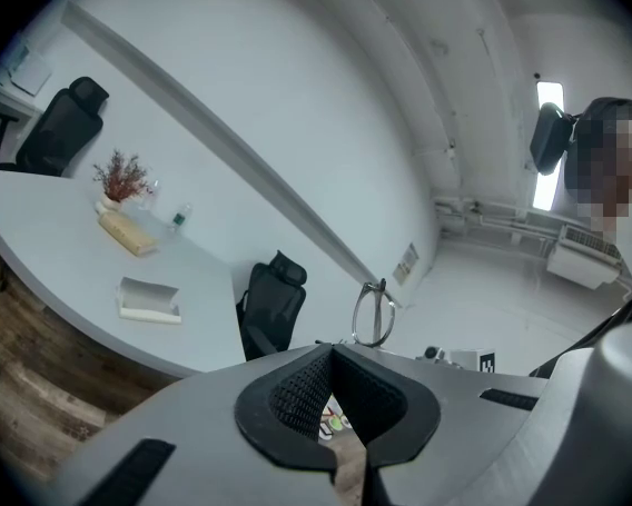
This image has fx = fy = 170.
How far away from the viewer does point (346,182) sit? roughly 136.1 centimetres
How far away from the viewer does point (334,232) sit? roughly 141.5 centimetres
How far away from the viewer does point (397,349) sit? roughly 207.9 centimetres
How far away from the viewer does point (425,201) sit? roughly 205.7 centimetres
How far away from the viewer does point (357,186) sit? roughly 142.4 centimetres
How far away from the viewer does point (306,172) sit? roughly 117.1 centimetres
